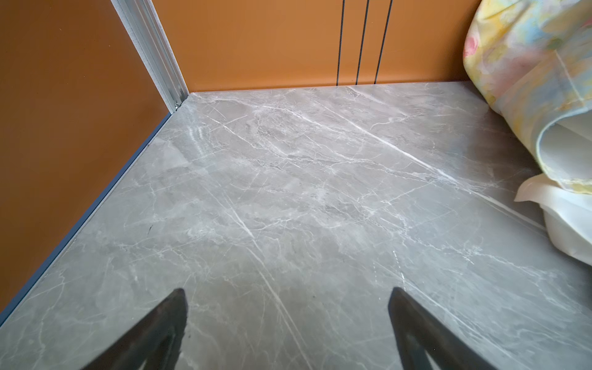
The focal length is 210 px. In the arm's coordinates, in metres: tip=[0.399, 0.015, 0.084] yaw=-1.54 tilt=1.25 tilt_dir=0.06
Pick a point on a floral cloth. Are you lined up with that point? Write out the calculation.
Floral cloth: at (527, 55)
Where the gripper would land if it went straight down: (296, 336)
Error right in the picture ≈ 0.300 m
Error up in the picture ≈ 0.253 m
Picture right, in the arm's axes = (cos(yaw), sin(yaw)) = (cos(-1.54), sin(-1.54)) = (0.031, -1.000)
Picture up, in the arm's axes = (-sin(yaw), cos(yaw)) = (1.000, 0.031)
Move = error right · picture right + error up · picture up = 0.300 · (0.031, -1.000) + 0.253 · (1.000, 0.031) = (0.262, -0.292) m
New position = tip + move = (0.399, 0.015) + (0.262, -0.292) = (0.661, -0.277) m
Distance to move = √(0.262² + (-0.292)²) = 0.392 m
Lined up (within 0.02 m)? 0.392 ≥ 0.02, so no
